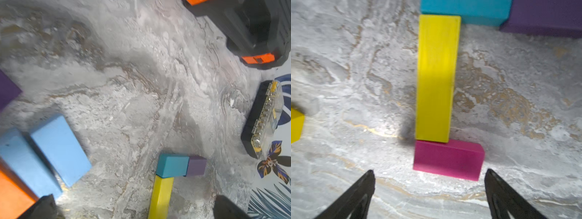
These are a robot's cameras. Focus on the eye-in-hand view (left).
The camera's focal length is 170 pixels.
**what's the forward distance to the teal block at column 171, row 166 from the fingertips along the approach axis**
128 millimetres

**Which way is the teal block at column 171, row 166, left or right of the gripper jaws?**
right

